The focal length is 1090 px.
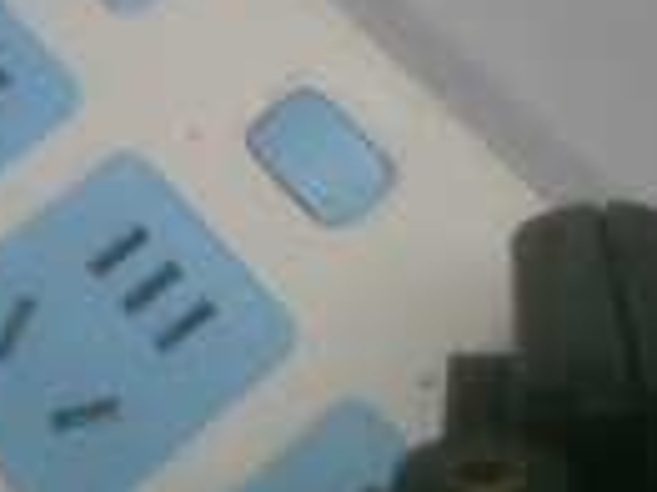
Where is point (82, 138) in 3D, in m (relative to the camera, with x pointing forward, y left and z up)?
(0.141, 0.029, 0.013)

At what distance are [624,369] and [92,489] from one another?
0.07m

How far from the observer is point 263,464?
0.12 metres

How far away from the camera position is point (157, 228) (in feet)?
0.44

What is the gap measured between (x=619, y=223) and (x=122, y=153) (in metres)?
0.06

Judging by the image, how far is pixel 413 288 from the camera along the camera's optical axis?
128 mm

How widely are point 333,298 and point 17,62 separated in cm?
5.3

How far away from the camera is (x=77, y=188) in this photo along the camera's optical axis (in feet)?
0.45

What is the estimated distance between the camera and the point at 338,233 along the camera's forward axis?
0.13 m

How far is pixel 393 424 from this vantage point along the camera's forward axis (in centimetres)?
12.2

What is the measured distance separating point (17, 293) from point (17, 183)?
0.01m

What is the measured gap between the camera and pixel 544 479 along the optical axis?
71mm

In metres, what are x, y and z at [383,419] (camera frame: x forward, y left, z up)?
(0.122, -0.007, -0.019)

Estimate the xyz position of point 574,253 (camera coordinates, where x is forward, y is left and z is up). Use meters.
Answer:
(0.098, -0.023, -0.001)

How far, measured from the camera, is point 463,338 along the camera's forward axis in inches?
4.90

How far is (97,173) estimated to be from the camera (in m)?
0.14
